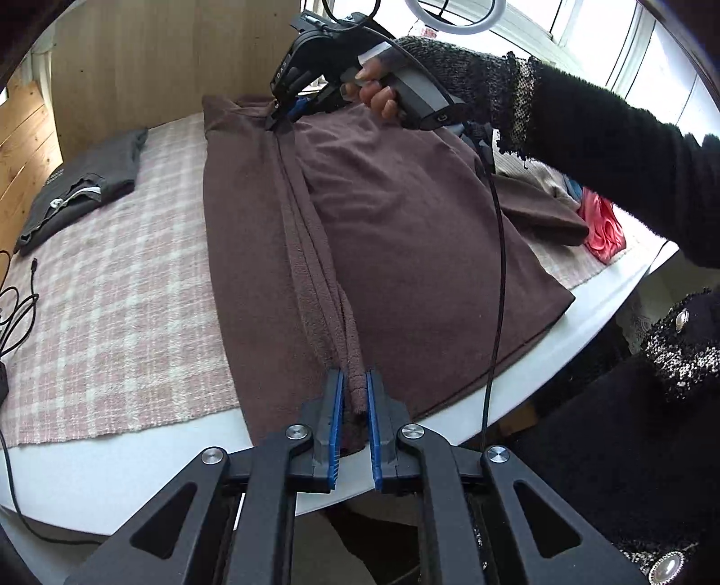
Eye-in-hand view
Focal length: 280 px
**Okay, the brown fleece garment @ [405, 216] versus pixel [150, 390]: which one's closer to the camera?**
Pixel [150, 390]

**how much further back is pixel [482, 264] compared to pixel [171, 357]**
Around 8.7 cm

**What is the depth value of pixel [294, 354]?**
Around 17.6 cm

